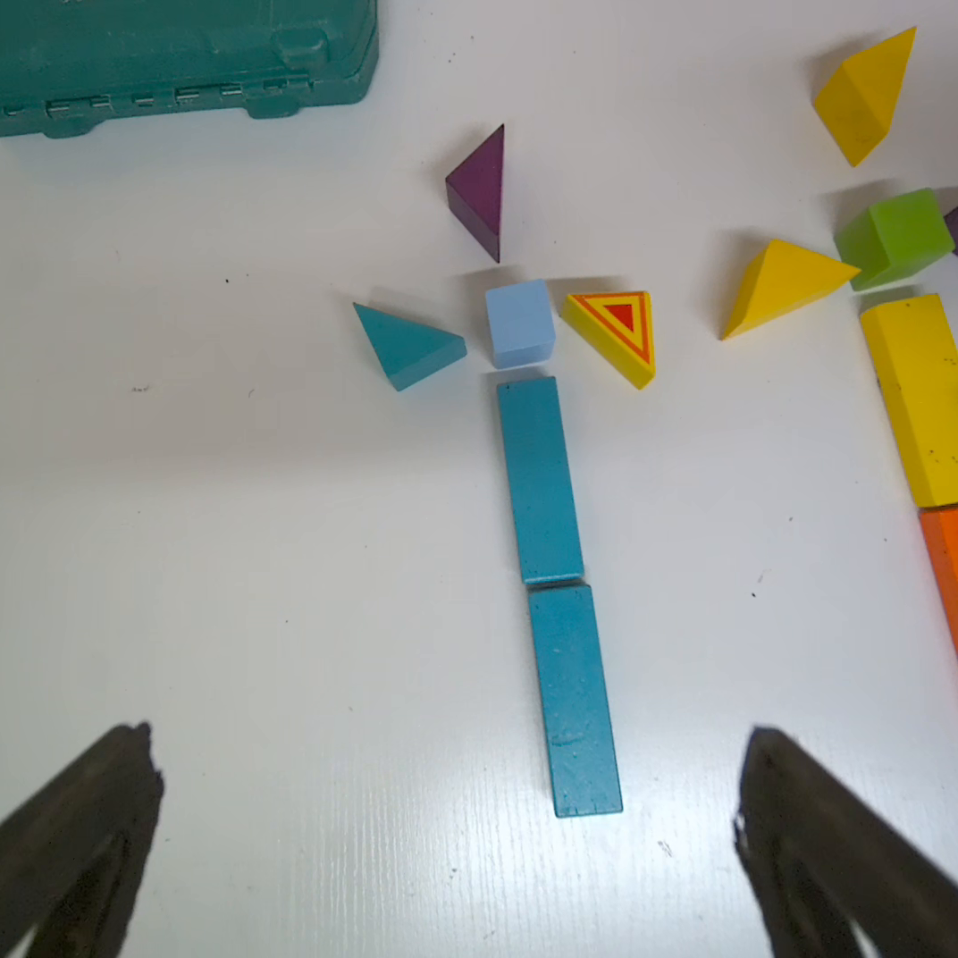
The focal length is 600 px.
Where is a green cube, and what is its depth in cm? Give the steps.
Position in the image: (892, 240)
Edges: (878, 202), (908, 277)
Size in pixels = sqrt((908 - 878)^2 + (277 - 202)^2) = 81 px
Actual size: about 3.5 cm
Depth = focal length * actual size / size in pixels = 600 * 3.5 / 81 = 25.9 cm
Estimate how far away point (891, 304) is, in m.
0.283
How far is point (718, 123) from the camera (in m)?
0.319
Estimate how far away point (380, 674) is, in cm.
28.7
